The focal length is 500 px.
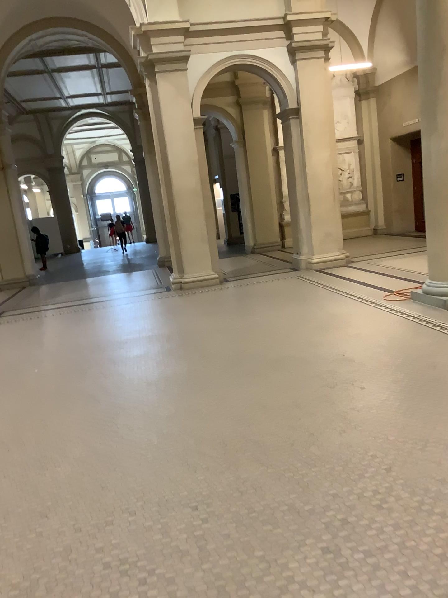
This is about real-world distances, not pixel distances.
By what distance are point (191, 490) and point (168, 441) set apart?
63 centimetres

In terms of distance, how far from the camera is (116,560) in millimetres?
2234

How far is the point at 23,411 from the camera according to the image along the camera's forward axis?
4137 mm

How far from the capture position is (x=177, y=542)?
2.31 metres

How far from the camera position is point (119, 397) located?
13.8 feet

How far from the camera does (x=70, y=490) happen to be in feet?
9.39

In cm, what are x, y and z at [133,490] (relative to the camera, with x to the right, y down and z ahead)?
(-50, 110, 278)

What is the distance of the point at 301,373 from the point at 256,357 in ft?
2.14

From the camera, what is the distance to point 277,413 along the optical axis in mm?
3531

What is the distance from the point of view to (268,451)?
302 centimetres

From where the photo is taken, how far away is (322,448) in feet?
9.77

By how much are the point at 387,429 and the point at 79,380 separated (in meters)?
2.86

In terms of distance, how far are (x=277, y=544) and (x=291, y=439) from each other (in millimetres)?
959

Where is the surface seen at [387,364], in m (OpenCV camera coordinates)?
(1.40, 0.61, 4.24)

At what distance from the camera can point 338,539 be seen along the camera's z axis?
220 centimetres

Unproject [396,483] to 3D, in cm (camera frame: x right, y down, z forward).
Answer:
(89, 98, 256)

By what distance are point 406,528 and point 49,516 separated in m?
1.80
